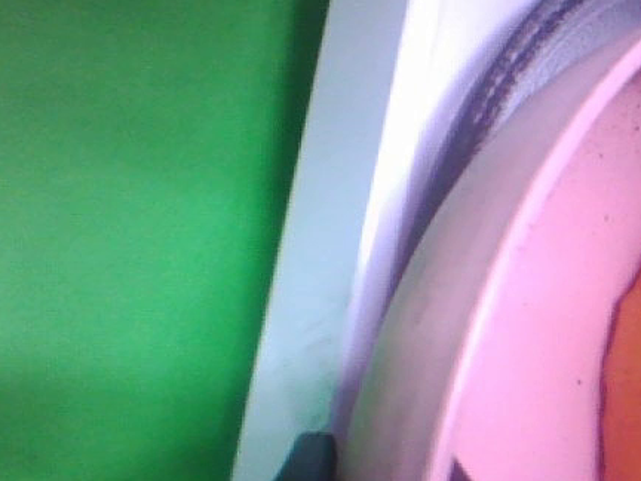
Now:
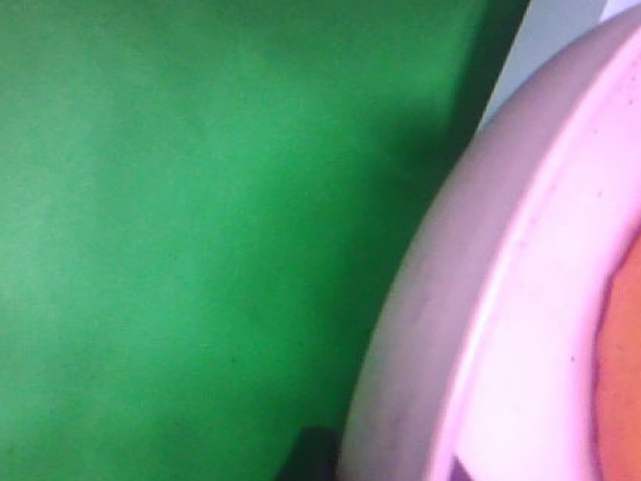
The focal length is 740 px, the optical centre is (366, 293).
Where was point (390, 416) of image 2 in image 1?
moved
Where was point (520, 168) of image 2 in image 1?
moved
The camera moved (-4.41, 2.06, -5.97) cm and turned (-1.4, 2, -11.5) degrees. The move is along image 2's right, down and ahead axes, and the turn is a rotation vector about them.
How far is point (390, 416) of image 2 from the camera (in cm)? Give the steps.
Match in image 1: it moved, so can't triangulate
Depth by eye ≈ 9.2 cm
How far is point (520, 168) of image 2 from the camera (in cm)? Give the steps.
Match in image 1: it moved, so can't triangulate
Depth by eye ≈ 9.2 cm
